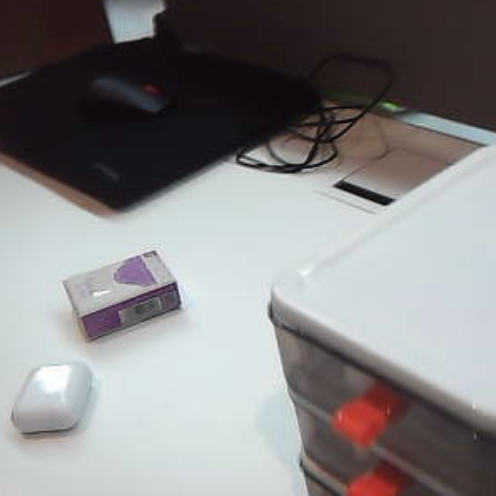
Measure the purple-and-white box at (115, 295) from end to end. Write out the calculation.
Actual size: about 7.5 cm
Edges: (74, 310), (172, 275)
Size in pixels = sqrt((172 - 74)^2 + (310 - 275)^2) = 104 px
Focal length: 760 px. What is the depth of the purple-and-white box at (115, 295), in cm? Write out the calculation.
Distance = focal length * actual size / size in pixels = 760 * 7.5 / 104 = 54.8 cm
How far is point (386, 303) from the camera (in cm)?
29.9
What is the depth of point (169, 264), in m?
0.635
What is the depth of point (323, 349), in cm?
29.6
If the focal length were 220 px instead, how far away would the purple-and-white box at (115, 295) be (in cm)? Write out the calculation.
Distance = focal length * actual size / size in pixels = 220 * 7.5 / 104 = 15.9 cm
